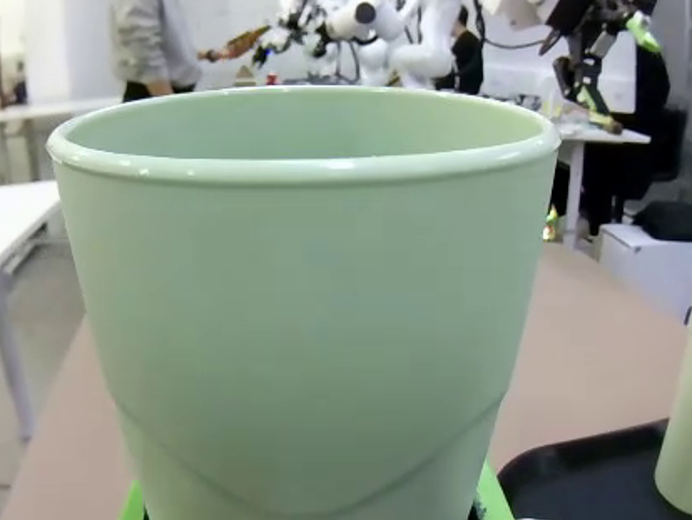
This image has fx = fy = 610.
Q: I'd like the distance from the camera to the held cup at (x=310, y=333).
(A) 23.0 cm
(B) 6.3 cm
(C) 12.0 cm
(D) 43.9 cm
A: (B)
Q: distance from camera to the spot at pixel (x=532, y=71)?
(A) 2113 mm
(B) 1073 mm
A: (A)
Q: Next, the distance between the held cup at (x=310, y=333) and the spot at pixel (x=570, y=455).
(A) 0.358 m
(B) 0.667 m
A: (A)
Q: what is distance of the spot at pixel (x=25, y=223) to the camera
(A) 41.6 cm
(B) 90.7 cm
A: (B)
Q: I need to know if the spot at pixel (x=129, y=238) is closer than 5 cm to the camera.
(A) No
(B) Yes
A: (A)
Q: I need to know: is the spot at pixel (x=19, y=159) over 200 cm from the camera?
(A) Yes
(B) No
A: (A)
